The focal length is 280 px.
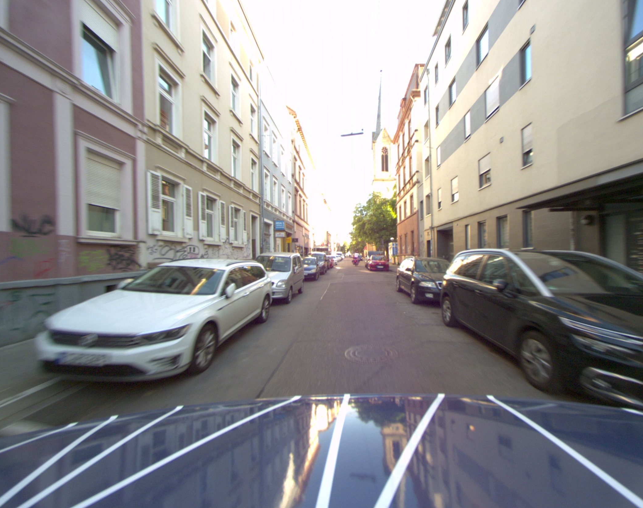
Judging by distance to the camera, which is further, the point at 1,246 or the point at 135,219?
the point at 135,219

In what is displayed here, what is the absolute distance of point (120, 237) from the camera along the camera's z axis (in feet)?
25.0

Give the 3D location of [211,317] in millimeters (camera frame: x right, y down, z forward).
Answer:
(-1594, 942, 4309)

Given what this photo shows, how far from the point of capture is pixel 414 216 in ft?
82.7

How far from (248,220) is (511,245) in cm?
1300

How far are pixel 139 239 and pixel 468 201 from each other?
1381cm

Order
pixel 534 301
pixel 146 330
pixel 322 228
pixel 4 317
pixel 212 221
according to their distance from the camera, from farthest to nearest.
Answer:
pixel 322 228, pixel 212 221, pixel 4 317, pixel 146 330, pixel 534 301

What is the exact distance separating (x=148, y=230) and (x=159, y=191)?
52.8 inches

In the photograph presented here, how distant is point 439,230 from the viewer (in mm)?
18108

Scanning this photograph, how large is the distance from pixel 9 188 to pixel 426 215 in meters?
21.2

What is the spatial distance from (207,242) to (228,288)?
294 inches

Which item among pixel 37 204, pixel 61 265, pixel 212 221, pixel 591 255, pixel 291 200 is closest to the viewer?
pixel 37 204

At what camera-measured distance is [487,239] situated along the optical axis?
460 inches

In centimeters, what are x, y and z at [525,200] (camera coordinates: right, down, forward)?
(713, -186, 905)

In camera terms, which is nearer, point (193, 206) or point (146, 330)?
point (146, 330)

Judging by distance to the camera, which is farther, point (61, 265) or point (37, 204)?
point (61, 265)

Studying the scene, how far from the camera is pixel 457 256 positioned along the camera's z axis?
15137 millimetres

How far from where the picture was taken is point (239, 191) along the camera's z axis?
15.0 metres

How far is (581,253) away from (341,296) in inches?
296

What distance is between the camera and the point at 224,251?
13.2 m

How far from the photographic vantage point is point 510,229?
9841 mm

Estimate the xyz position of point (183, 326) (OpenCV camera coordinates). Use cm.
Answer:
(-175, 94, 380)

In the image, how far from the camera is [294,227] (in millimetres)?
27540
